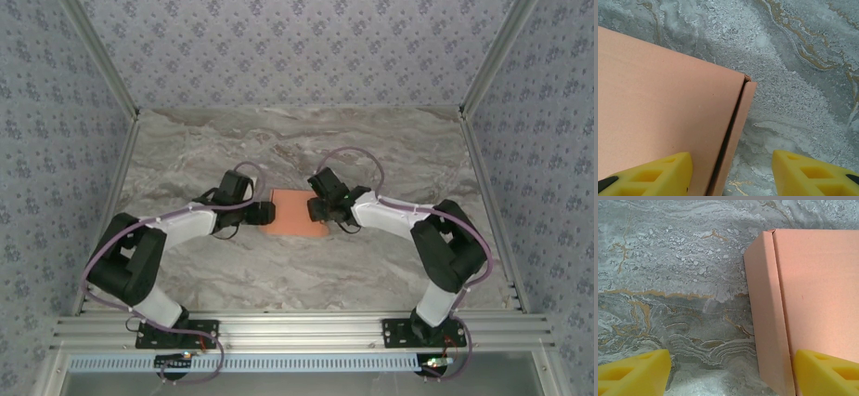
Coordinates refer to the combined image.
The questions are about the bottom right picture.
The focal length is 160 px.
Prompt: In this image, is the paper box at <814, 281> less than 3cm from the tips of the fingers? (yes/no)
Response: no

